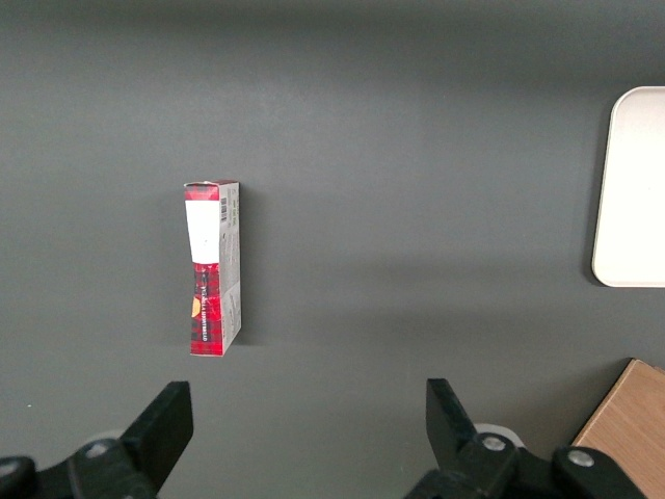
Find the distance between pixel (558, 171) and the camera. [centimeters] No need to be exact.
Roughly 53 centimeters

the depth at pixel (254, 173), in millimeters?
Roughly 527 millimeters

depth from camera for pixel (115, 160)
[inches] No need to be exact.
Roughly 20 inches

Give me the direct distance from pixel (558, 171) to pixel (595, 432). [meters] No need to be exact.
Roughly 0.38 meters

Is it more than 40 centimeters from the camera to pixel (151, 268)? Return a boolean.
True

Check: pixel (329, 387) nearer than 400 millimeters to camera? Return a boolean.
False

